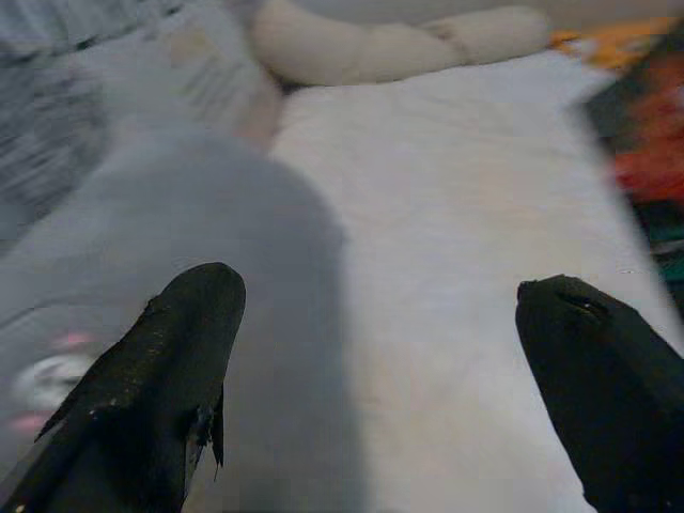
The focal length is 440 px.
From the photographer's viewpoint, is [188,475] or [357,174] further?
[357,174]

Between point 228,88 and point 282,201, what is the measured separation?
19.66 inches

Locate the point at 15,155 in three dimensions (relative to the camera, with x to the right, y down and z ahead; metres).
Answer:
(-0.235, -0.074, 0.308)

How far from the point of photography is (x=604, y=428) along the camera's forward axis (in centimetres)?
7.0

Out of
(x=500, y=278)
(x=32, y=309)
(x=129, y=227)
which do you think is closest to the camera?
(x=32, y=309)

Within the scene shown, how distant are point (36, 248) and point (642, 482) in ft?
0.84

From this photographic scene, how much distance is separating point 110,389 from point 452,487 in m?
0.29

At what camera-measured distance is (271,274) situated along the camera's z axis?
27.7 cm

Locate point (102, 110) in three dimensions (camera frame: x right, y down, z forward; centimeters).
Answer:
(-23.2, -14.1, 41.1)

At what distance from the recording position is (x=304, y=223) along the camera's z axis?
360mm

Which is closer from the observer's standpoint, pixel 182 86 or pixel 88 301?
pixel 88 301

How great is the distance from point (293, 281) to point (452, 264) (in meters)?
0.24

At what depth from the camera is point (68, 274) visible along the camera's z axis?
0.21m

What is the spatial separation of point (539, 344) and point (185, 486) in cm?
7.3

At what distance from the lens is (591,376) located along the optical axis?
0.07 m

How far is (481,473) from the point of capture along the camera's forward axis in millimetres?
298

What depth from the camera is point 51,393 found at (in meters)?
0.17

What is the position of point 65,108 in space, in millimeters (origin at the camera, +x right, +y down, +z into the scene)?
(-237, -127, 366)

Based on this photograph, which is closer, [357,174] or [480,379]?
[480,379]

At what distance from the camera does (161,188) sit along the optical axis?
0.27m

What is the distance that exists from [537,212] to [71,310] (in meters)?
0.51

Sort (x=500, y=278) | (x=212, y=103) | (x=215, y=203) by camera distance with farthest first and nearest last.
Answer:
(x=212, y=103) > (x=500, y=278) > (x=215, y=203)

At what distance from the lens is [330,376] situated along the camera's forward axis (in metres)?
0.28
